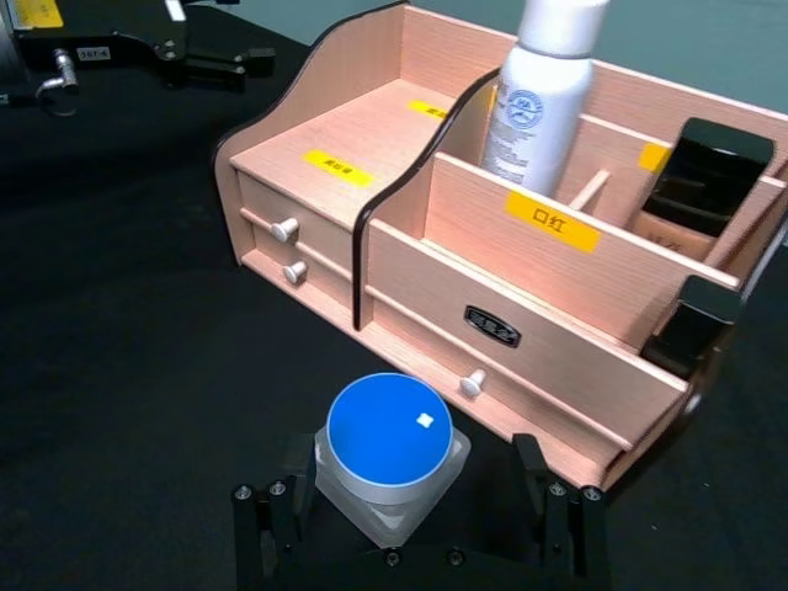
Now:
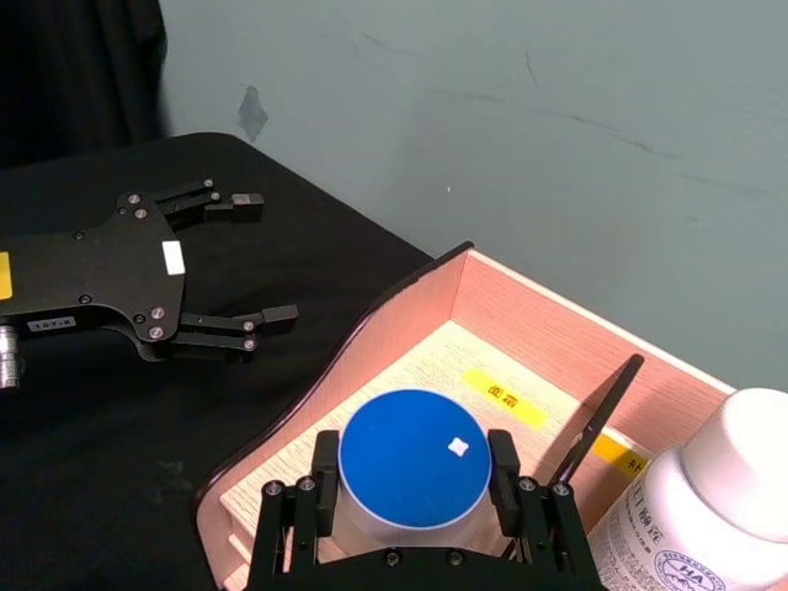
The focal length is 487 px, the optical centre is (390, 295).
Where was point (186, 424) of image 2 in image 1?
[200, 186]
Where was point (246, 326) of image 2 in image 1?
[237, 58]
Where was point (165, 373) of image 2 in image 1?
[178, 160]
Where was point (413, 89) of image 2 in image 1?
out of view
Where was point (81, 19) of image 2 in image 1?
out of view
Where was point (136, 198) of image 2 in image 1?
out of view
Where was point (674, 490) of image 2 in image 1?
[514, 55]
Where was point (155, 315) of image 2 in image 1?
[168, 44]
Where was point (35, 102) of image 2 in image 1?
out of view
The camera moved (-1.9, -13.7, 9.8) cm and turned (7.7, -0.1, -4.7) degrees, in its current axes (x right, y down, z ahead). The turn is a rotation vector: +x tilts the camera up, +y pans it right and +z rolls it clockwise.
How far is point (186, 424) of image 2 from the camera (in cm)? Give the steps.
In image 1: (200, 186)
Lens distortion: small
With the camera's turn undone = (200, 186) rotated by (-7.7, 0.1, 4.7) degrees = (212, 238)
Parallax in y = 238 - 424 = -186 px
Pixels from centre = 238 - 295 = -57 px
Depth = (focal length · move down - pixels from centre · move ahead) / parallax = (487 · (-13.7) - (-57) · 9.8) / (-186) = (-6671.9 - (-558.6)) / (-186) = -6113.3 / (-186) = 32.9 cm
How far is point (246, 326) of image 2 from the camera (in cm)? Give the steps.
In image 1: (237, 58)
Lens distortion: small
With the camera's turn undone = (237, 58) rotated by (-7.7, 0.1, 4.7) degrees = (263, 124)
Parallax in y = 124 - 326 = -202 px
Pixels from centre = 124 - 295 = -171 px
Depth = (focal length · move down - pixels from centre · move ahead) / parallax = (487 · (-13.7) - (-171) · 9.8) / (-202) = (-6671.9 - (-1675.8)) / (-202) = -4996.1 / (-202) = 24.7 cm
